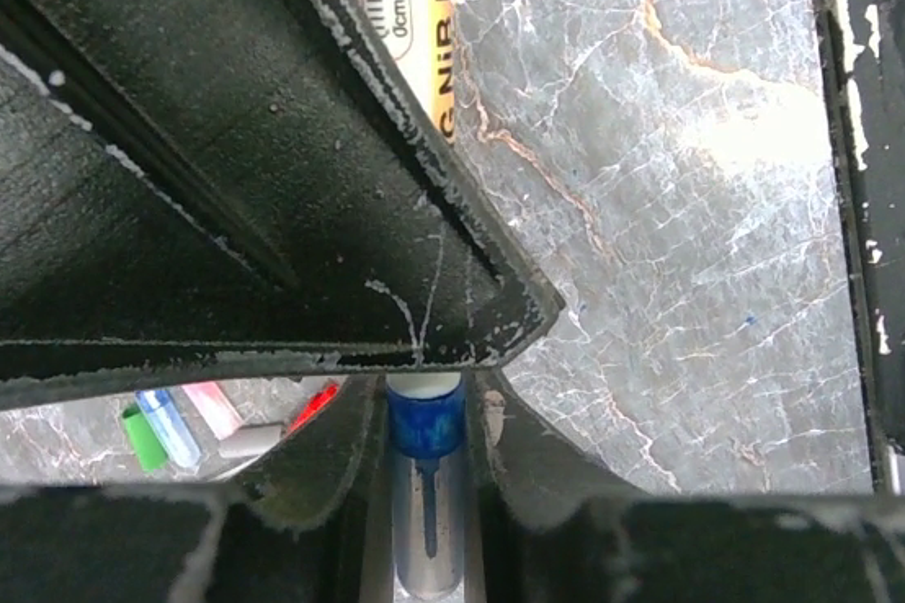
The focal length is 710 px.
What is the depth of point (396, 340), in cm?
8.7
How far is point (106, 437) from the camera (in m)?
0.345
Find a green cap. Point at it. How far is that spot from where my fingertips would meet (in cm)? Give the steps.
Where the fingertips would meet: pixel (429, 350), depth ≈ 14.9 cm
Green cap: pixel (146, 446), depth ≈ 33.1 cm
Ahead = object depth − fingertip depth = 33.1 − 14.9 = 18.2 cm
Right of the fingertips ≈ -13.6 cm
Down from the fingertips ≈ 6.8 cm
Total distance = √(ahead² + right² + down²) = √(18.2² + (-13.6)² + 6.8²) = 23.7 cm
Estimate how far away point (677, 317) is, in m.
0.263
